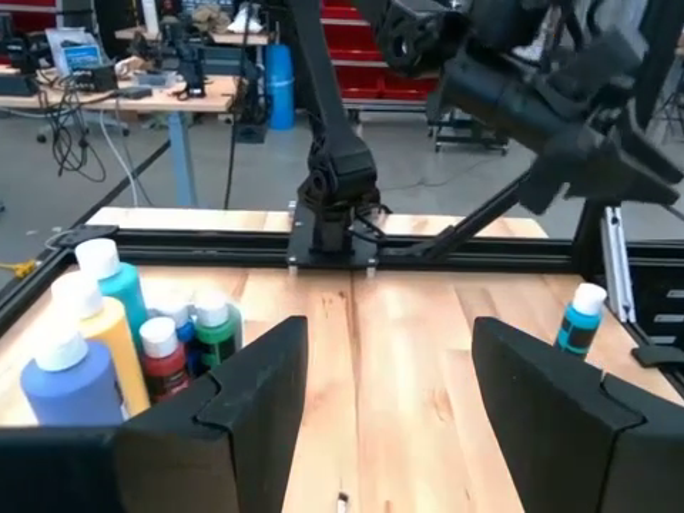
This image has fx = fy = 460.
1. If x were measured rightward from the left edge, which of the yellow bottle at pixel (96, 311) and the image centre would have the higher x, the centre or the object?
The centre.
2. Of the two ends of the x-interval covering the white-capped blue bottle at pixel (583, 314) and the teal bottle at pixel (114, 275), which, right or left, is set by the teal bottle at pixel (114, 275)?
Left.
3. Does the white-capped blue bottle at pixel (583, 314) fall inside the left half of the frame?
No.
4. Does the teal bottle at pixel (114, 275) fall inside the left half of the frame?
Yes.
